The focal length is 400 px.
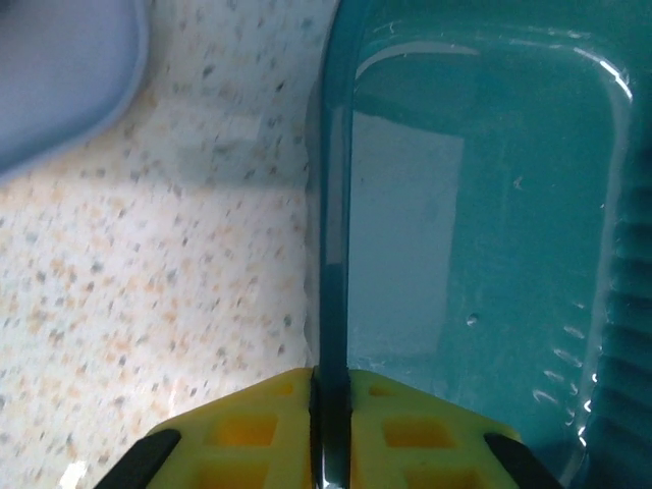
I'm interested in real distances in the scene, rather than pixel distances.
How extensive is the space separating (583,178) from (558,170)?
13 mm

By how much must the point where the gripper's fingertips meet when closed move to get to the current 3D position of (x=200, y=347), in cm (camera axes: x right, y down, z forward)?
(-4.7, 0.4, 5.1)

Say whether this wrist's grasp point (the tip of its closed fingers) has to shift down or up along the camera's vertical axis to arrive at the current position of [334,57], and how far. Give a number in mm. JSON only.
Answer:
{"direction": "up", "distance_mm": 66}

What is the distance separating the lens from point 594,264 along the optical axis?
0.168m

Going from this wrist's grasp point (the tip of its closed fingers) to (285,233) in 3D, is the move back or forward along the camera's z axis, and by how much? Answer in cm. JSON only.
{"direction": "forward", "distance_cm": 5.0}

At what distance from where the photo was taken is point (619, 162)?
0.534ft

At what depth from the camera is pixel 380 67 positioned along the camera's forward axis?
0.135m

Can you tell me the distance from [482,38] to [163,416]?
0.590 feet

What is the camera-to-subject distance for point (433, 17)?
134 millimetres

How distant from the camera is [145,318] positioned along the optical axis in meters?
0.137

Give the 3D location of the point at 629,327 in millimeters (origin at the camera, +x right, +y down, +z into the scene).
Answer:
(130, 36, 168)

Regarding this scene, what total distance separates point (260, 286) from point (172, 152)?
0.180 feet

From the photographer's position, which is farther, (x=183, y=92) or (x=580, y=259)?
(x=580, y=259)

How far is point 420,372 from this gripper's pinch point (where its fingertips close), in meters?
0.076

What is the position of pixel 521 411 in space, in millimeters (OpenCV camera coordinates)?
(86, 73, 173)

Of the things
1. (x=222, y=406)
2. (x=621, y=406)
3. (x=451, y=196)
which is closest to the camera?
(x=222, y=406)

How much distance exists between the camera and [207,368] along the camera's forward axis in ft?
0.478

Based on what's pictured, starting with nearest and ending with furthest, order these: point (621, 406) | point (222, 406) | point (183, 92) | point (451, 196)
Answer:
point (222, 406) → point (183, 92) → point (451, 196) → point (621, 406)

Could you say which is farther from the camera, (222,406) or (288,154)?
(288,154)

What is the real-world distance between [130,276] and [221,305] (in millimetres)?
32

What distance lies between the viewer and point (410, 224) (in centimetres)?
14.7

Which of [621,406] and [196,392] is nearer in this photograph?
[196,392]

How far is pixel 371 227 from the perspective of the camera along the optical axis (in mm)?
144

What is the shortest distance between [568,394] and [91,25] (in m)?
0.231

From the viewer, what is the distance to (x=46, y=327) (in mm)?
130

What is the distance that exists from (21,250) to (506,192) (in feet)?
0.560

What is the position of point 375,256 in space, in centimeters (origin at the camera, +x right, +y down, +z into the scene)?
(1.8, 0.4, 14.6)
